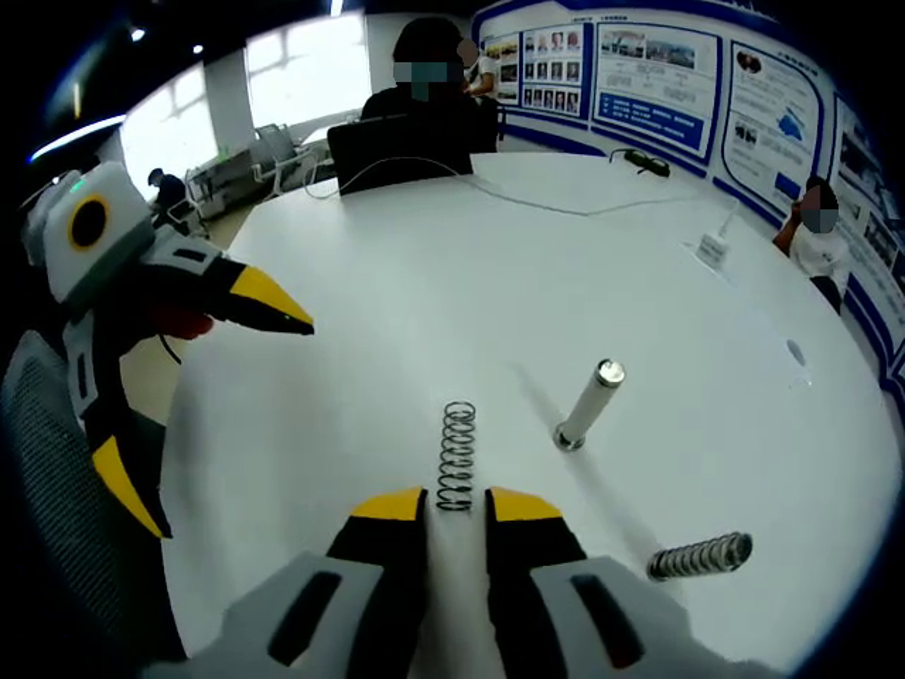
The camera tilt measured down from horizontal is 46 degrees.
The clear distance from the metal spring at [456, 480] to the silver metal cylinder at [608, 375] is 4.0 cm.
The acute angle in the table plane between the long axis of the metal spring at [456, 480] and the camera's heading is 5 degrees.
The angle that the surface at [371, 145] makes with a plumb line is 16 degrees.
